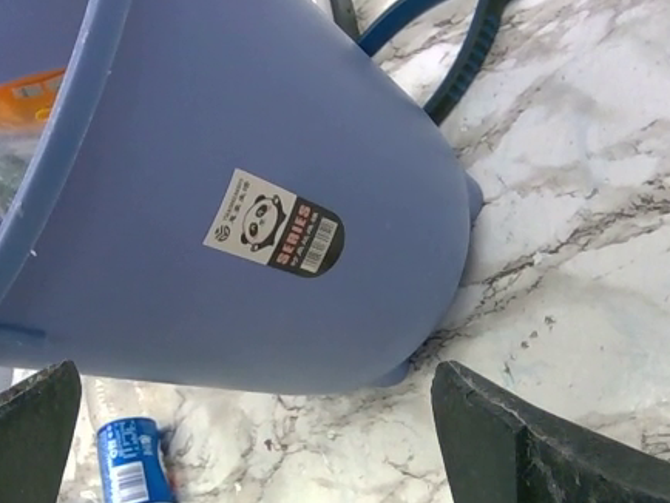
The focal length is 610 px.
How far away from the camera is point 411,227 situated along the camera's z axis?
301 millimetres

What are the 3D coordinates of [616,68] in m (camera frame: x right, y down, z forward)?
(0.157, -0.102, 0.363)

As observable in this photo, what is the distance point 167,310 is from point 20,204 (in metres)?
0.075

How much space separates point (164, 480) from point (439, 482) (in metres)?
0.250

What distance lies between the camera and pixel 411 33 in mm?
477

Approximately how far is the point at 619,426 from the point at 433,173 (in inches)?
6.11

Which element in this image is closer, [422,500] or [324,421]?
[422,500]

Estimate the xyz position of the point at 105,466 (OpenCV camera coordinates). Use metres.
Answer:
(-0.191, 0.180, 0.478)

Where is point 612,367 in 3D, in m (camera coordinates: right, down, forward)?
(0.139, 0.059, 0.314)

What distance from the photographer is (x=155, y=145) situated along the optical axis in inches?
7.45

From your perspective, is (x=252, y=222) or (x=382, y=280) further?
(x=382, y=280)

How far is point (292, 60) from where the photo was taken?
0.235 m

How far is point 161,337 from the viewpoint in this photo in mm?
234

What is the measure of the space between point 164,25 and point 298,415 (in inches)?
12.42

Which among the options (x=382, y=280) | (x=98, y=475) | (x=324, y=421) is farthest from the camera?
(x=98, y=475)

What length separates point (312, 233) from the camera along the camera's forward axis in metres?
0.250

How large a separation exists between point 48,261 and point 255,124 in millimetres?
86

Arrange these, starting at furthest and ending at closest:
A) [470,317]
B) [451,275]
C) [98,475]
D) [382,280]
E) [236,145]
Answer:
[98,475]
[470,317]
[451,275]
[382,280]
[236,145]

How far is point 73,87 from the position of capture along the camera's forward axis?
161mm

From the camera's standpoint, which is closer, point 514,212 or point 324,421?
point 514,212

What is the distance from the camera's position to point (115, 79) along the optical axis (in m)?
0.173

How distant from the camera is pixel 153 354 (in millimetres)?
242
